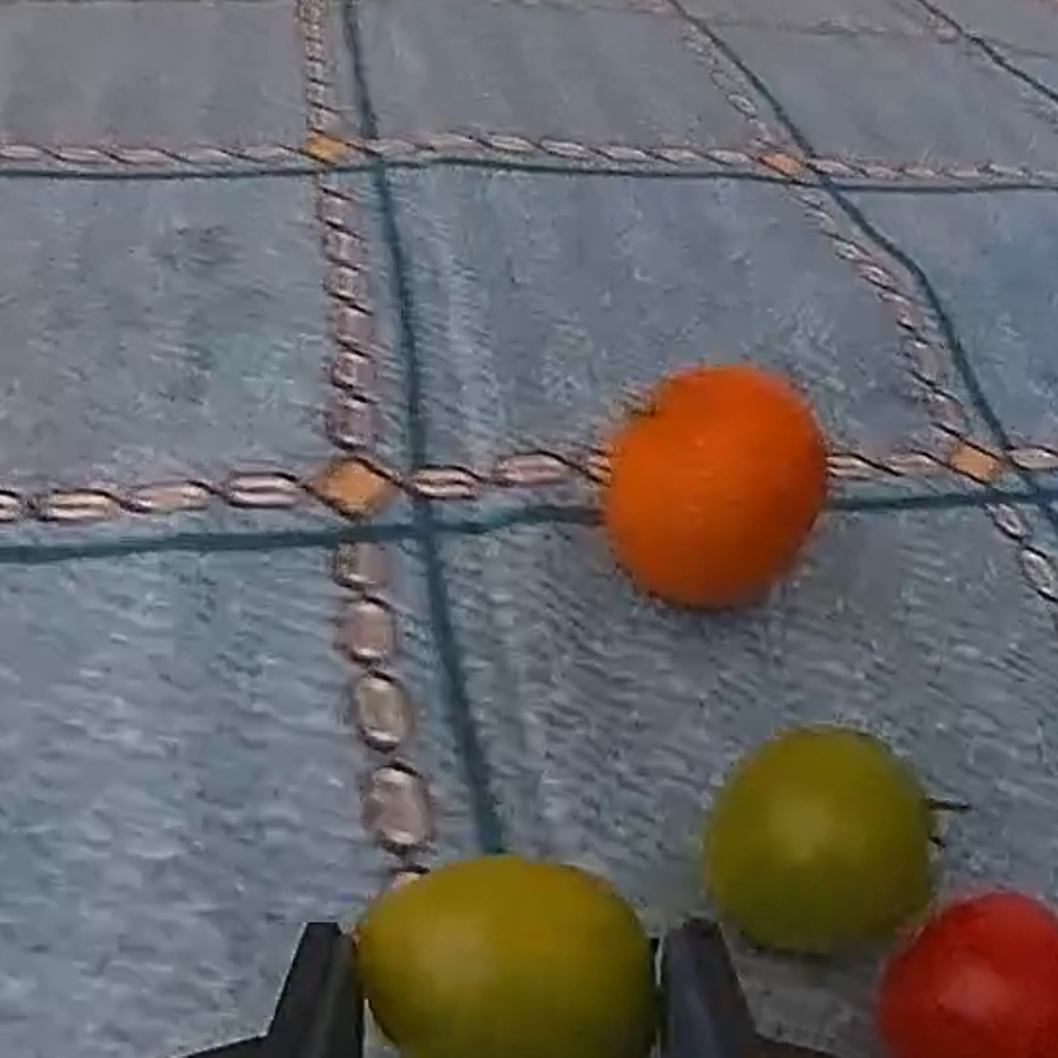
Subtracting the camera distance of the orange at <714, 485> from that of the yellow-green fruit at <510, 983>, is the result positive or negative?
Options: negative | positive
Answer: negative
Passing an item from the spot of the red tomato at <991, 1008> to the spot of the yellow-green fruit at <510, 983>, which image direction does it move: left or right?
Options: right | left
Answer: left
Using pixel coordinates with the origin at the top-left corner, does the darker green fruit at <816, 838> have a larger x value than the yellow-green fruit at <510, 983>?
Options: yes | no
Answer: yes
If you nudge a selection box from the red tomato at <991, 1008> to the darker green fruit at <816, 838> on this image using arrow keys, do you press left or right?
Options: left | right
Answer: left
With y growing downward, would a filter keeping objects whose y is greater than the y of the red tomato at <991, 1008> keep the darker green fruit at <816, 838>?
Options: yes | no
Answer: no
